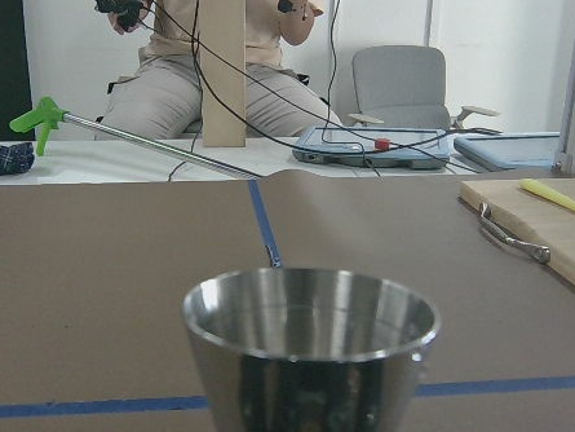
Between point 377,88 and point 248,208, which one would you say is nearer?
point 248,208

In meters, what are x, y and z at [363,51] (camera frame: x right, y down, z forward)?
(0.306, -0.663, 2.412)

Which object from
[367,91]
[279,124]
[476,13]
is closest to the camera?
[279,124]

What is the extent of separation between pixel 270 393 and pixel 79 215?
1.329 feet

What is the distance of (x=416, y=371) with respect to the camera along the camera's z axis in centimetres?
24.6

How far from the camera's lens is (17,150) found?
105.8 cm

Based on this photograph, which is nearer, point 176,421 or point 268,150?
point 176,421

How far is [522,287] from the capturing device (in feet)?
1.471

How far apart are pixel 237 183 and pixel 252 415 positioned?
0.471 meters

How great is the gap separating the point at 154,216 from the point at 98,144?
78.4cm

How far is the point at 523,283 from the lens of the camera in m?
0.453

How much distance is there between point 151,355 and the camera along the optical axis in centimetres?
35.2

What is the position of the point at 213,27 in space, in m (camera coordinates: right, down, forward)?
(-0.150, -0.384, 1.204)

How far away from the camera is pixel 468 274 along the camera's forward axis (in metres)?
0.465

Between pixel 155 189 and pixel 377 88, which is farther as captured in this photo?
pixel 377 88

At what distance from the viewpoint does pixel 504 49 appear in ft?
8.846

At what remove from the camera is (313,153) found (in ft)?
3.809

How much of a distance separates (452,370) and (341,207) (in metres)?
0.280

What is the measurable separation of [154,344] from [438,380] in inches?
6.49

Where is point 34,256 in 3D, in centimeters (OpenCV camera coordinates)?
(-20.6, 3.3, 48.0)

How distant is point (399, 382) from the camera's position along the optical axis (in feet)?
0.756

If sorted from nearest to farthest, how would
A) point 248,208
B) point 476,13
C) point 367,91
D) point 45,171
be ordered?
point 248,208, point 45,171, point 367,91, point 476,13

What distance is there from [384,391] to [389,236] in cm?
32.1
